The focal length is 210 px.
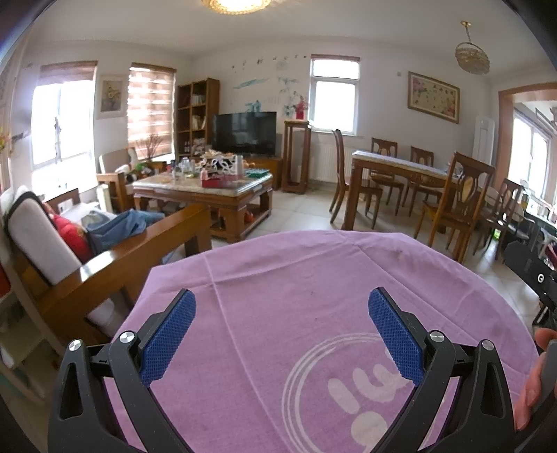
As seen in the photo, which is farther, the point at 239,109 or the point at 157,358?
the point at 239,109

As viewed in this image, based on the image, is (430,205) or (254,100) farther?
(254,100)

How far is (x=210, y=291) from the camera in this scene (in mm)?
262

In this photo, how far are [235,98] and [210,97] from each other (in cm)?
45.6

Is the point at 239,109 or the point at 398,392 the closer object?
the point at 398,392

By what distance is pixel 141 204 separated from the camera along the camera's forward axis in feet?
6.547

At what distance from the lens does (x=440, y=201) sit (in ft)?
4.437

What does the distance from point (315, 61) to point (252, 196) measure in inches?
103.78

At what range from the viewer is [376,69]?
7.546 ft

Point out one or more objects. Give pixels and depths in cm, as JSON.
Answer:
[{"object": "coffee table", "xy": [205, 186], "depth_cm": 165.3}, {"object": "purple cloth", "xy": [296, 278], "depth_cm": 29.5}]

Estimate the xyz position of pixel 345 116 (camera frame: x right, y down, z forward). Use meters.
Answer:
(0.980, -1.770, 2.833)

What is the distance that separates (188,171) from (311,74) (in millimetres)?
2414

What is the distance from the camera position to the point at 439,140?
2.371m

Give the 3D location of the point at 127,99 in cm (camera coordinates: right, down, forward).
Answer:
(-236.7, -207.3, 220.9)

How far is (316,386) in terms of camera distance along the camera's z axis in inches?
6.13

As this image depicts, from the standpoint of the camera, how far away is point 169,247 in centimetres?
78.0

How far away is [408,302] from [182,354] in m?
0.283

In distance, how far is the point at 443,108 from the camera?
84.09 inches
